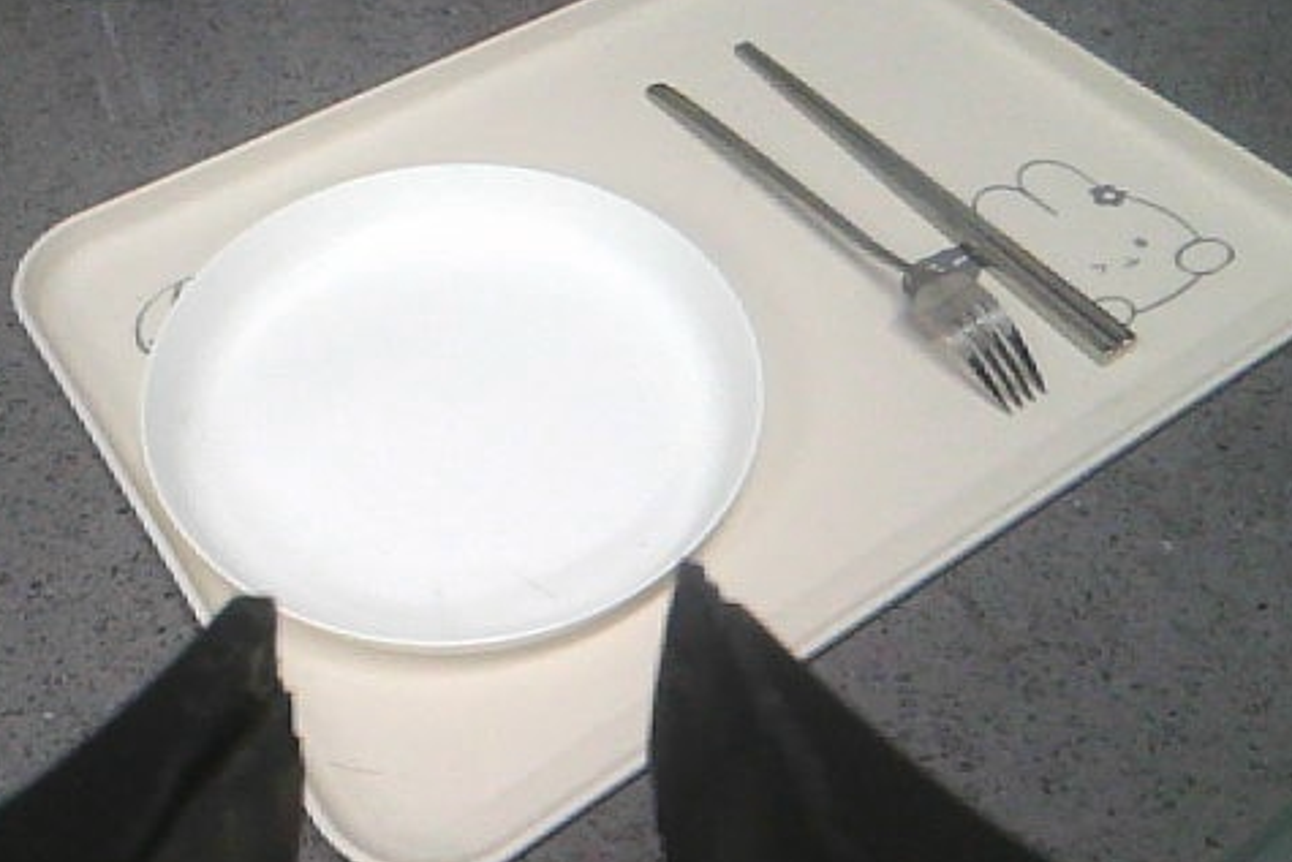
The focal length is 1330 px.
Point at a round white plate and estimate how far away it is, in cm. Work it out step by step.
Position in the image: (458, 392)
Opposite edges: (145, 407), (760, 407)
Apparent size = 760 − 145 = 615 px
True size ≈ 18.1 cm
Depth = focal length × true size ÷ apparent size = 1330 × 18.1 ÷ 615 = 39.1 cm
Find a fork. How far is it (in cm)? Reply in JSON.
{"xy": [958, 316], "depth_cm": 40.9}
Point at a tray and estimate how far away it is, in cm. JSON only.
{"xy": [444, 760], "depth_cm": 33.9}
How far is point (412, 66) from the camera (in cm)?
52.8
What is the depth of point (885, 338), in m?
0.422
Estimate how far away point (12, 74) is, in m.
0.534
